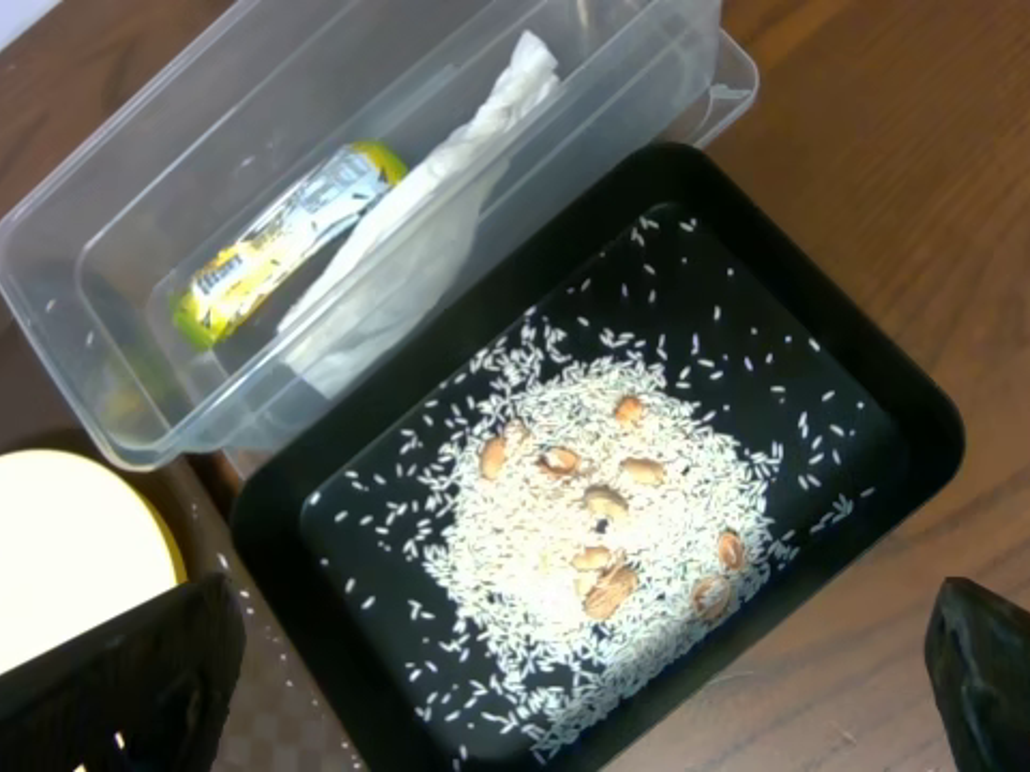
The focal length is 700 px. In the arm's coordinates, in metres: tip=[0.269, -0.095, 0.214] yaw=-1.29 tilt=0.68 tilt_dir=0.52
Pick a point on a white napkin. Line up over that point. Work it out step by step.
White napkin: pixel (393, 299)
Spot straight below the gripper: (671, 573)
Error right in the picture ≈ -0.116 m
Error up in the picture ≈ 0.116 m
Picture right, in the arm's axes = (cos(yaw), sin(yaw)) = (cos(-1.29), sin(-1.29)) = (0.277, -0.961)
Picture up, in the arm's axes = (-sin(yaw), cos(yaw)) = (0.961, 0.277)
Move = error right × picture right + error up × picture up = -0.116 × (0.277, -0.961) + 0.116 × (0.961, 0.277) = (0.079, 0.144) m
Goal = tip + move = (0.269, -0.095) + (0.079, 0.144) = (0.348, 0.049) m
Length of the move = √(0.079² + 0.144²) = 0.164 m
Lined up before moving (within 0.02 m)? 0.164 ≥ 0.02, so no
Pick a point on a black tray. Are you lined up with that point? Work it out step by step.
Black tray: pixel (670, 247)
Spot straight below the gripper: (671, 573)
Error right in the picture ≈ 0.003 m
Error up in the picture ≈ 0.151 m
Picture right, in the arm's axes = (cos(yaw), sin(yaw)) = (cos(-1.29), sin(-1.29)) = (0.277, -0.961)
Picture up, in the arm's axes = (-sin(yaw), cos(yaw)) = (0.961, 0.277)
Move = error right × picture right + error up × picture up = 0.003 × (0.277, -0.961) + 0.151 × (0.961, 0.277) = (0.146, 0.039) m
Goal = tip + move = (0.269, -0.095) + (0.146, 0.039) = (0.415, -0.056) m
Length of the move = √(0.146² + 0.039²) = 0.151 m
Lined up (within 0.02 m)? 0.151 ≥ 0.02, so no
